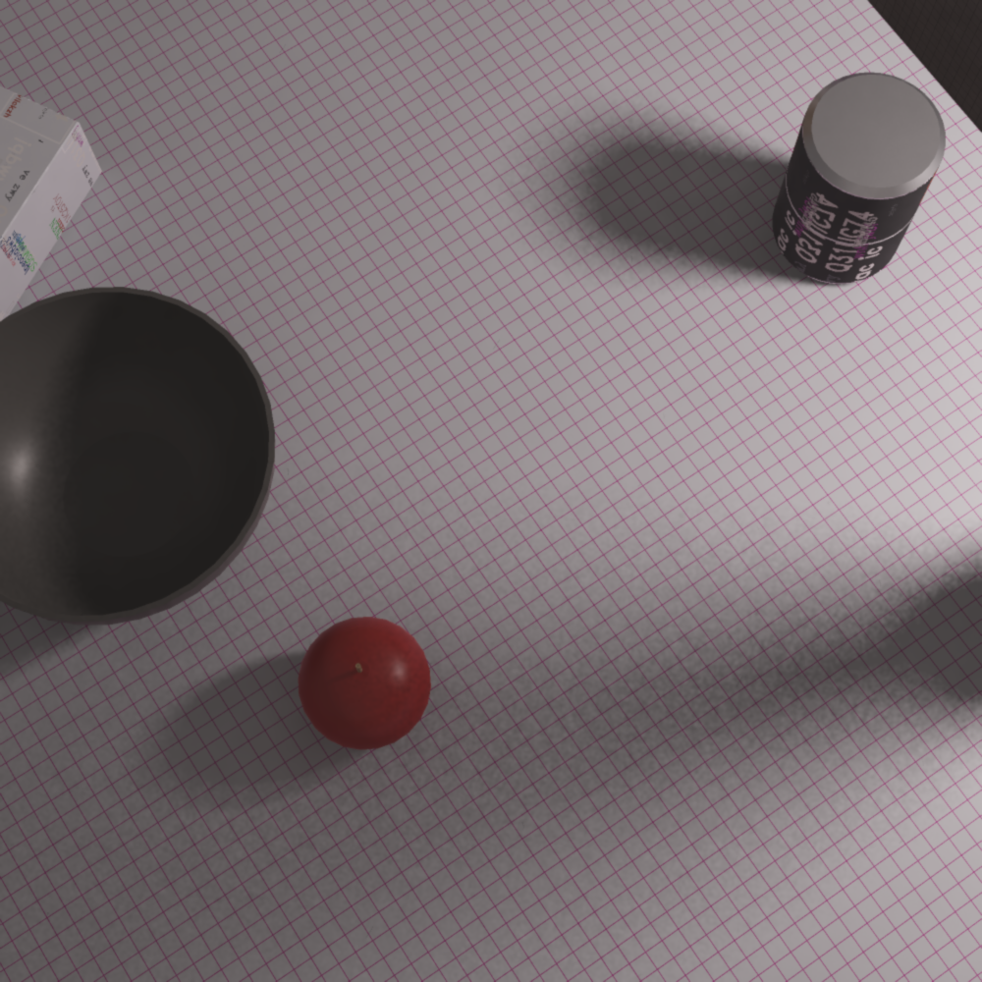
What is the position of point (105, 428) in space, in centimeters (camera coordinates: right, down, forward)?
(-21.3, -3.5, 91.6)

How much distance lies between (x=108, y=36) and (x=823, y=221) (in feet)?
1.459

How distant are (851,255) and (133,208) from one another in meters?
0.412

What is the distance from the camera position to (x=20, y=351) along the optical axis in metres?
0.879

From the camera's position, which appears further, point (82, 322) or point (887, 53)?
point (887, 53)

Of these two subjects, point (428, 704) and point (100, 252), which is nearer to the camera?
point (428, 704)

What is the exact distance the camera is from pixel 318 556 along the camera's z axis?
0.898 metres

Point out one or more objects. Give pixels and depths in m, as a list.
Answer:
- bowl (125, 455): 0.913 m

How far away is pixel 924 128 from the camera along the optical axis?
0.853 m

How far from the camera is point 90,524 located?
901 mm

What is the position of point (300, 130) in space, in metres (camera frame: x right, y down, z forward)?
(-0.113, -0.214, 0.979)

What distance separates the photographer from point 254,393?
865mm

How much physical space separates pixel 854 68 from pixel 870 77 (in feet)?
0.441

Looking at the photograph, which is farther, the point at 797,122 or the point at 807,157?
the point at 797,122

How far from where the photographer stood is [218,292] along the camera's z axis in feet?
3.108

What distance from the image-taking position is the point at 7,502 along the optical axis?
35.00 inches

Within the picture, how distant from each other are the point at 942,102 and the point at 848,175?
0.578 feet

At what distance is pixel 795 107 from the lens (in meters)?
0.982
